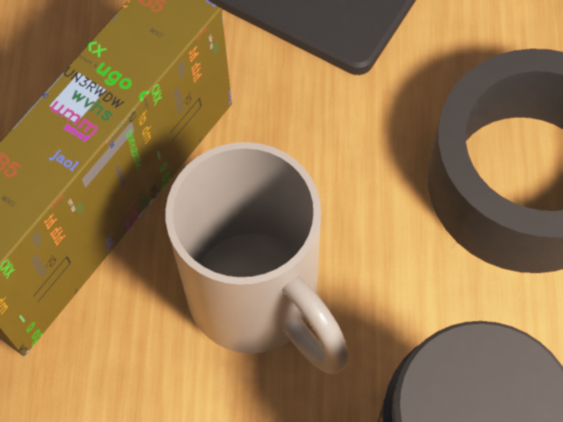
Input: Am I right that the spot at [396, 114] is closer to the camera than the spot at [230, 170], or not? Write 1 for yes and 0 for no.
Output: 0
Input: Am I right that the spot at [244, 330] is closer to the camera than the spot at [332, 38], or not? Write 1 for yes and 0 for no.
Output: 1
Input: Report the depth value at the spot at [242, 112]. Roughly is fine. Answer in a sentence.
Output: From where the picture was taken, the spot at [242, 112] is about 23 in away.
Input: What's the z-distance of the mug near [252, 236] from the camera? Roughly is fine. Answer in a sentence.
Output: As far as I can tell, the mug near [252, 236] is 22 in from the camera.
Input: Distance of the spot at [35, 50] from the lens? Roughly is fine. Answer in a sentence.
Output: The spot at [35, 50] has a depth from the camera of 24 in.
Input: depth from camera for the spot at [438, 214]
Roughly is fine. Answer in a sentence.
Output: In camera coordinates, the spot at [438, 214] has a depth of 22 in.
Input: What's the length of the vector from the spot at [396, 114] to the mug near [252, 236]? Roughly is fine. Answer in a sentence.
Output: The direct distance between the spot at [396, 114] and the mug near [252, 236] works out to 4 in.
